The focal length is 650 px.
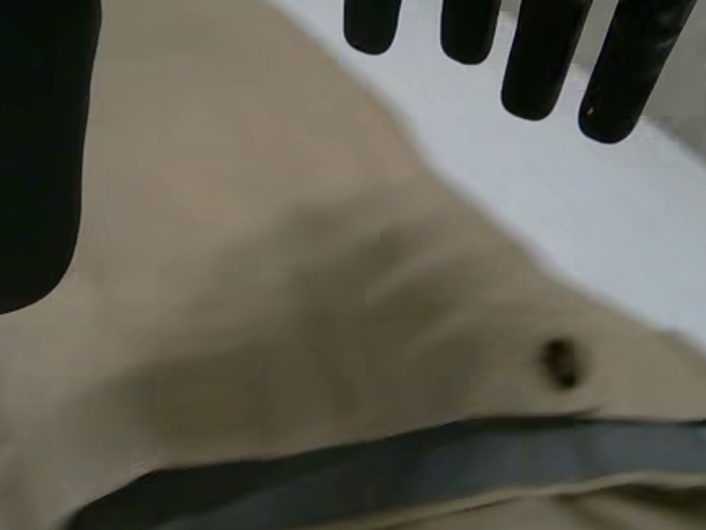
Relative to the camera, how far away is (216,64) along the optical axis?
0.412 m

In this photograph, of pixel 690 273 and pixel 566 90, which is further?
pixel 566 90

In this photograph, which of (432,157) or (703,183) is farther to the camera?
(703,183)

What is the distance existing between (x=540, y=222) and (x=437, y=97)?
0.146 m

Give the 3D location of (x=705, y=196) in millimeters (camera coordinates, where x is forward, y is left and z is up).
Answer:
(588, -327, 64)

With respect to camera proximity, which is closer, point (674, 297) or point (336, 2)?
point (674, 297)

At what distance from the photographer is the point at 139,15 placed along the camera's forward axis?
423 mm

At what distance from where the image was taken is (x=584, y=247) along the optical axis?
42.6 centimetres

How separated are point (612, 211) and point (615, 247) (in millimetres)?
51

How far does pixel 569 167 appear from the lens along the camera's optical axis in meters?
0.509

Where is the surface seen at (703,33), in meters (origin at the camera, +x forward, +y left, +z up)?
(0.640, -0.358, 0.237)

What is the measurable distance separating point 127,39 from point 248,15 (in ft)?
0.382

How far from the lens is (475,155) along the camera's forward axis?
45.8 cm

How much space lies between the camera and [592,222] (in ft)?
1.491

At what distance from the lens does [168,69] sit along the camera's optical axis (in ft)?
1.273

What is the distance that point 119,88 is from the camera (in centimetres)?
35.6

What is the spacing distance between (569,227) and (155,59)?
0.957ft
